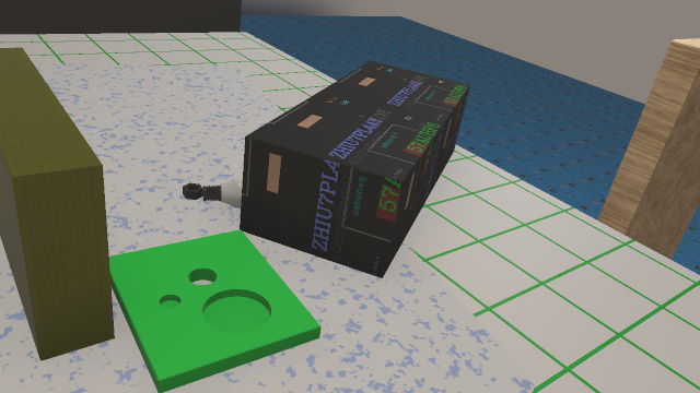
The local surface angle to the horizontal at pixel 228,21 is 90 deg.
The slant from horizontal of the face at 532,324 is 0 deg.
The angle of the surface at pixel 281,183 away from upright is 0 deg.
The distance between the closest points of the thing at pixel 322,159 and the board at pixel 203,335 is 0.4 inches.
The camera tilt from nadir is 62 deg.
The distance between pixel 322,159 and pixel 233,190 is 3.5 inches.
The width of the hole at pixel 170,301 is 0.4 inches.
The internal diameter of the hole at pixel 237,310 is 1.4 inches.
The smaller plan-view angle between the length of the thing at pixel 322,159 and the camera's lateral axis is 70 deg.
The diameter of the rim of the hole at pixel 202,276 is 0.6 inches.
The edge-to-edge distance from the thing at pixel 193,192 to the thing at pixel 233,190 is 0.3 inches.
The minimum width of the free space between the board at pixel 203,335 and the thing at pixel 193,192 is 2.3 inches.
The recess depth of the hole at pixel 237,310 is 0.2 inches.
